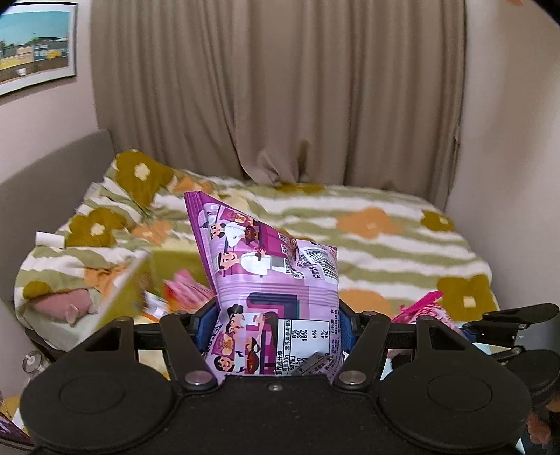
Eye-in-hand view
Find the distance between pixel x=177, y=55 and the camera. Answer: 1071 mm
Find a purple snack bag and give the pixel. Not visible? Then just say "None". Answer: x=266, y=266
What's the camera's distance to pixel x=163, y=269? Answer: 429 mm
